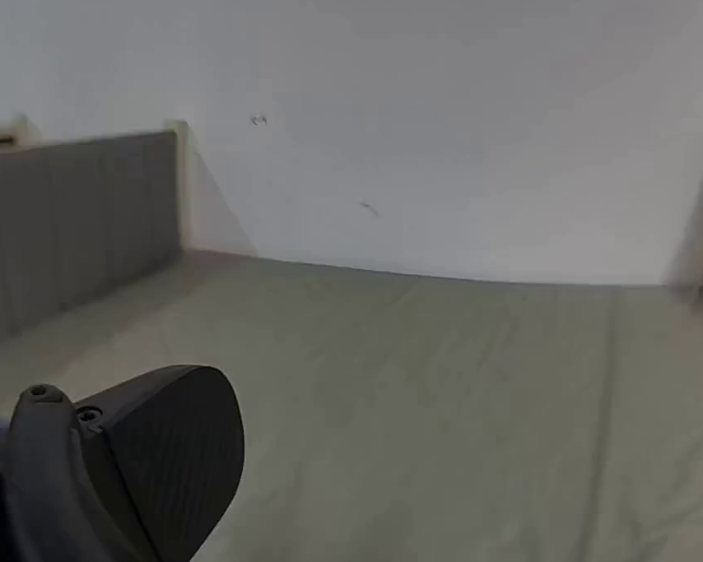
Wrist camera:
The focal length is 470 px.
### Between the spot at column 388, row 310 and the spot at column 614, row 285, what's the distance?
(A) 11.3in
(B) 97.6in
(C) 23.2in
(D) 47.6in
C

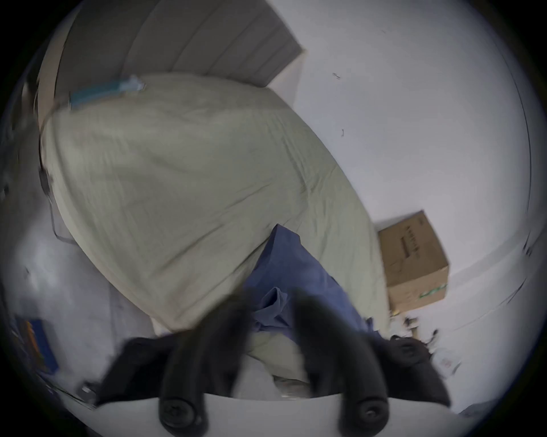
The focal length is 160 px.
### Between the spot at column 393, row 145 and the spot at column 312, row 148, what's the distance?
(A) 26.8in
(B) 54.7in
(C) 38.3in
A

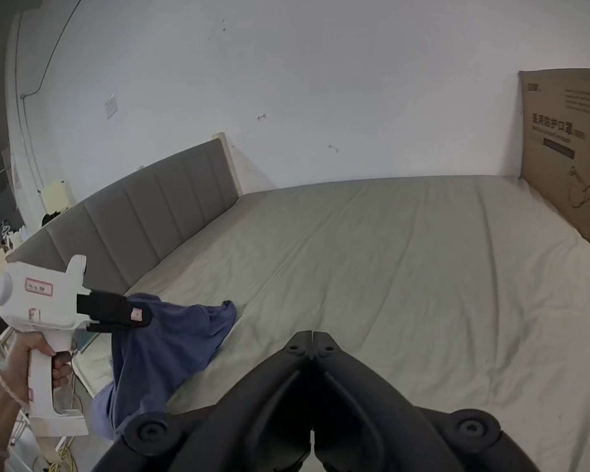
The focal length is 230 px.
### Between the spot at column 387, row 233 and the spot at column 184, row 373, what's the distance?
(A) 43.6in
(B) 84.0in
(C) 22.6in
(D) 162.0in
C

